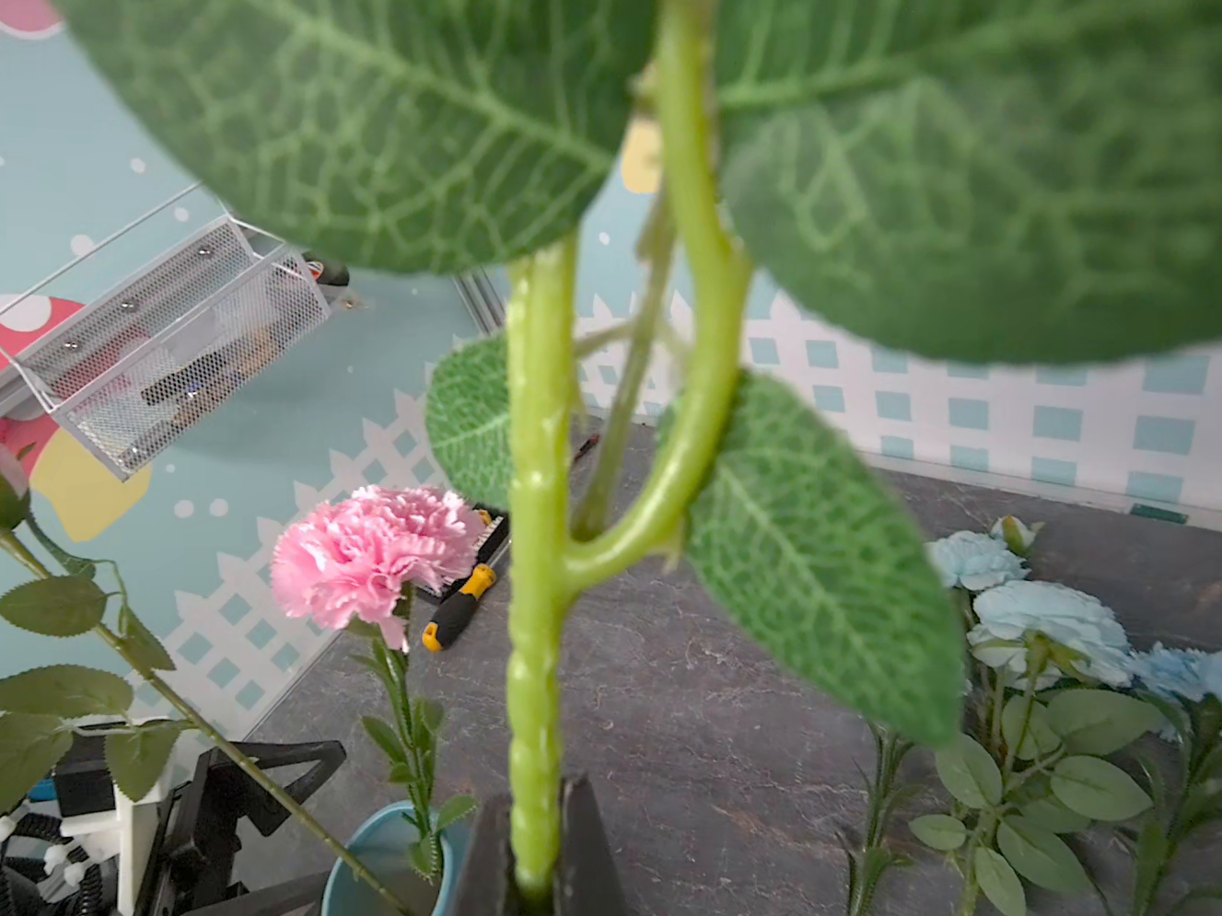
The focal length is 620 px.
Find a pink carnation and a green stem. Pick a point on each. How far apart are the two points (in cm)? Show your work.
Pink carnation: at (392, 538), depth ≈ 21.0 cm
Green stem: at (970, 890), depth ≈ 35.3 cm
Difference across the image ≈ 36.0 cm
Depth difference = 35.3 − 21.0 = 14.3 cm
Total distance = √(difference across the image² + depth difference²) = √(36.0² + 14.3²) = 38.7 cm
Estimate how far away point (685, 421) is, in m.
0.057
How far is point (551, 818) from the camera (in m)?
0.079
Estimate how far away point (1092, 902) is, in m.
0.334
